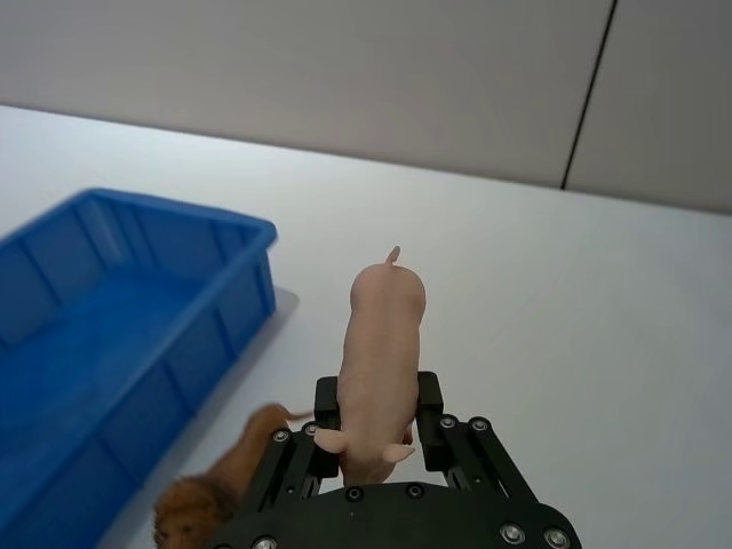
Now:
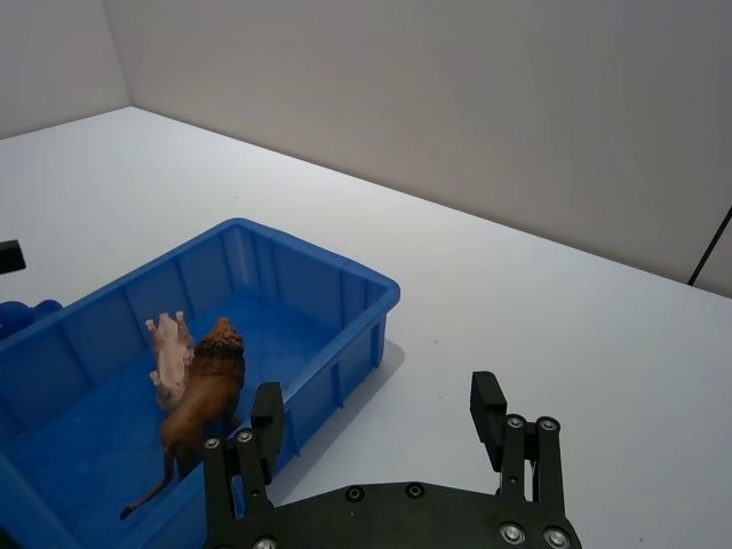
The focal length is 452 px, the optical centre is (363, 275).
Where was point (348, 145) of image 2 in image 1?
[216, 107]
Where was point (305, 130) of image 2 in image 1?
[168, 98]
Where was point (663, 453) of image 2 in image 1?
[549, 336]
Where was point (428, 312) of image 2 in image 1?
[319, 255]
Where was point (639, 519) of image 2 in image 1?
[534, 397]
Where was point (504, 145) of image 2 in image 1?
[371, 81]
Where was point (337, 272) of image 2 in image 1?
[209, 224]
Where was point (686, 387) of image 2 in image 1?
[564, 276]
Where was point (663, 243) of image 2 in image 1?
[531, 153]
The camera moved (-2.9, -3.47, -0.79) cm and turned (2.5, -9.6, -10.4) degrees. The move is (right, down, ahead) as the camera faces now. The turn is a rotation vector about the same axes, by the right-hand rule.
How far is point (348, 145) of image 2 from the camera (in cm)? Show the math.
Match in image 1: (216, 107)
Lens distortion: small
With the camera's turn undone = (216, 107) rotated by (-2.5, 9.6, 10.4) degrees = (326, 118)
Parallax in y = 118 - 145 = -27 px
Pixels from centre = 118 - 275 = -157 px
Depth = (focal length * move down - pixels from centre * move ahead) / parallax = (452 * (-3.47) - (-157) * (-0.79)) / (-27) = (-1568.44 - 124.03) / (-27) = -1692.47 / (-27) = 62.7 cm
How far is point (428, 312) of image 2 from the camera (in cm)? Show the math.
Match in image 1: (319, 255)
Lens distortion: small
With the camera's turn undone = (319, 255) rotated by (-2.5, 9.6, 10.4) degrees = (397, 274)
Parallax in y = 274 - 312 = -38 px
Pixels from centre = 274 - 275 = -1 px
Depth = (focal length * move down - pixels from centre * move ahead) / parallax = (452 * (-3.47) - (-1) * (-0.79)) / (-38) = (-1568.44 - 0.79) / (-38) = -1569.23 / (-38) = 41.3 cm
